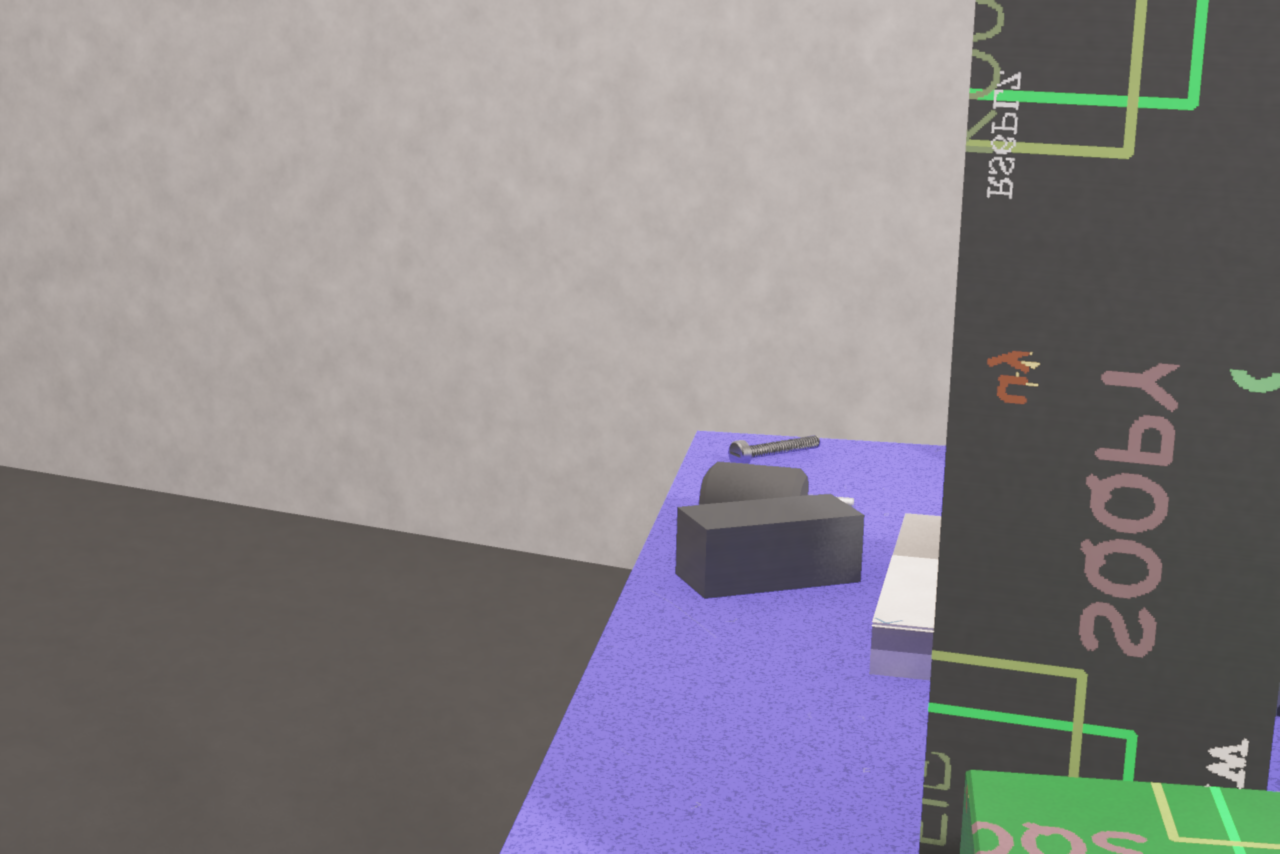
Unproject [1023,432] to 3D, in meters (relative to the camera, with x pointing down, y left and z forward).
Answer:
(0.001, -0.072, 0.362)

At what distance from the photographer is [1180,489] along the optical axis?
0.356 metres

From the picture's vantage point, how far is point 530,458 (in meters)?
3.498

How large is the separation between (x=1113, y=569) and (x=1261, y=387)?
0.044m

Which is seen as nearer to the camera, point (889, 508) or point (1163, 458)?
point (1163, 458)

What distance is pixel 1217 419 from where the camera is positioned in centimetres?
35.1

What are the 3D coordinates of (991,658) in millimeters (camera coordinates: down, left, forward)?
(45, -68, 374)

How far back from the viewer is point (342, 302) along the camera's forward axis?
3.584 metres

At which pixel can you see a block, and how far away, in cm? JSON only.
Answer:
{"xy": [769, 545], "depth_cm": 66.9}

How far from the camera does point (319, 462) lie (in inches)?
145.10

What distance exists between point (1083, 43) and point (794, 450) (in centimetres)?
50.5

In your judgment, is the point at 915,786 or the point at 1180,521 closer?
the point at 1180,521

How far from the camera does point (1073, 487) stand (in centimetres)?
36.1

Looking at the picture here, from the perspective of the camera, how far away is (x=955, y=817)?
1.260ft

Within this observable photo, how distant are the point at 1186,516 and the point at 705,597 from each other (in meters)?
0.321

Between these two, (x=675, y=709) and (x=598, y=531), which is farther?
(x=598, y=531)

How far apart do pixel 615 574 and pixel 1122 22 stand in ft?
10.227

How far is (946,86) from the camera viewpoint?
304.4 centimetres
